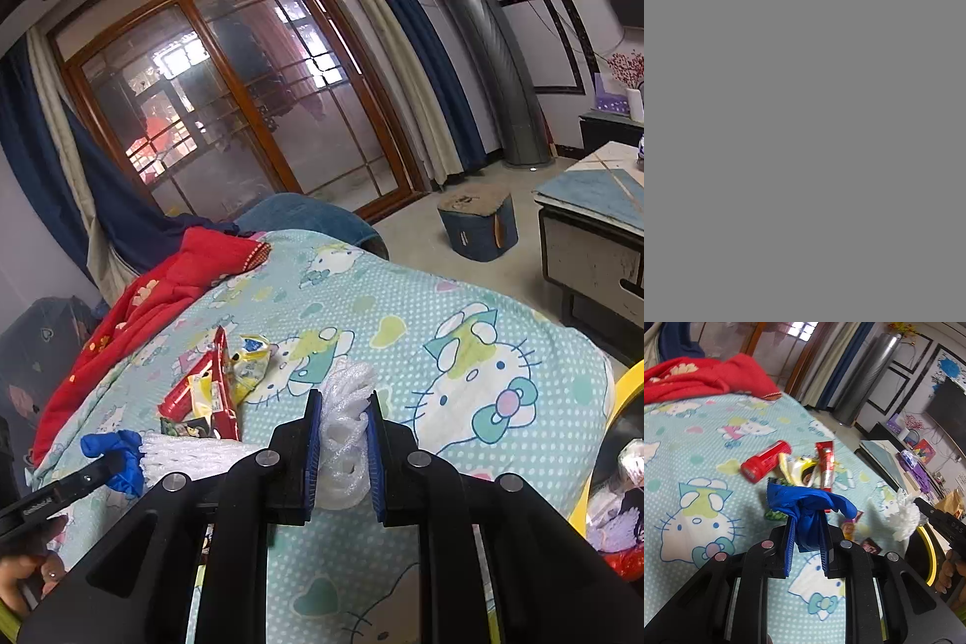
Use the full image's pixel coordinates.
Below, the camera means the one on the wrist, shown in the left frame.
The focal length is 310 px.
Work out how far the spot at (563, 394) is from the camera's viewpoint. Report lengths in inches.
=> 5.4 in.
closest to cam between the blue glove at (131, 474) and the spot at (427, 147)?
=> The blue glove at (131, 474).
how far away is the spot at (272, 217) from the camera in this shot
Report lengths in inches.
=> 45.5 in.
